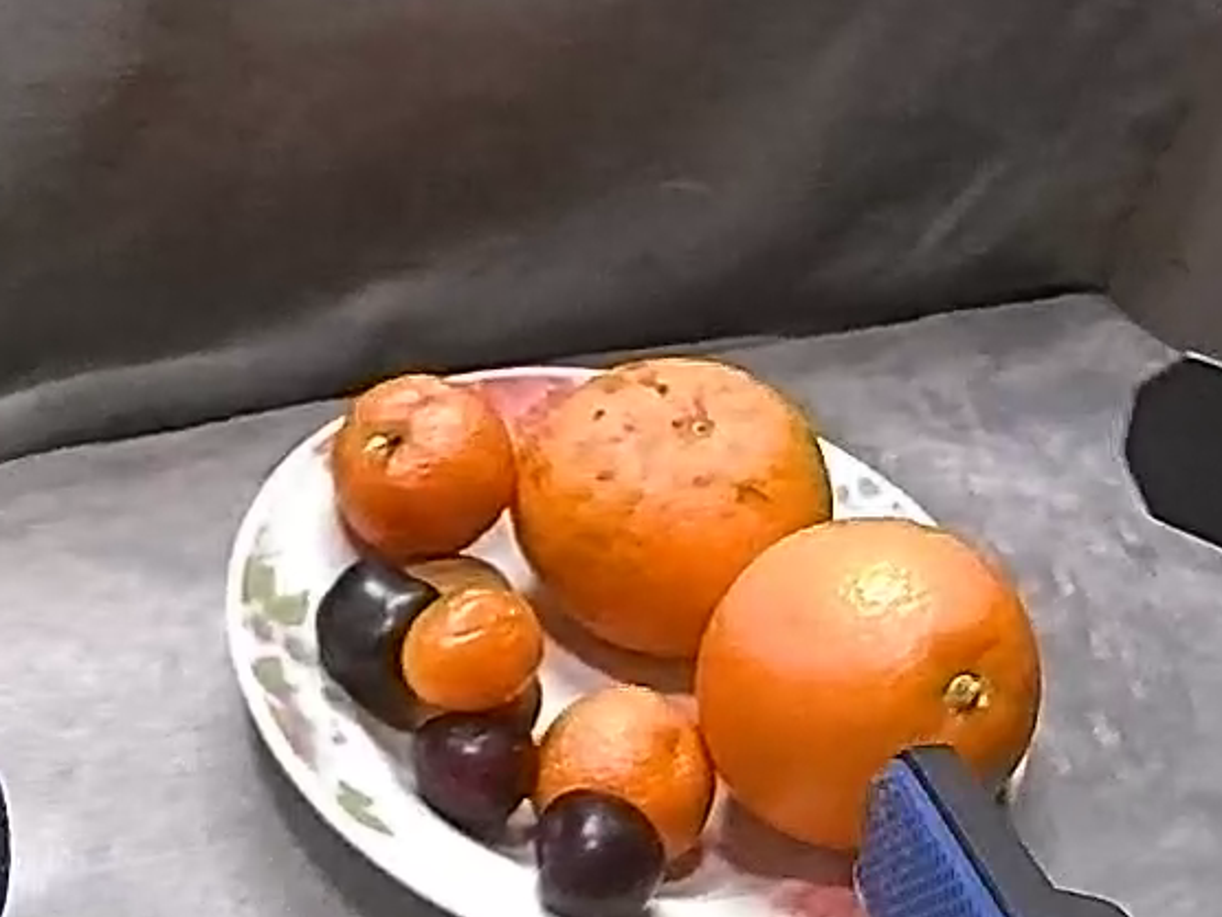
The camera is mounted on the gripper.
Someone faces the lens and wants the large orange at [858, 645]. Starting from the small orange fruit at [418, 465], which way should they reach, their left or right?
Left
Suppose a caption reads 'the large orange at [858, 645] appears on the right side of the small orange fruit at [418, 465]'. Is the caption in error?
No
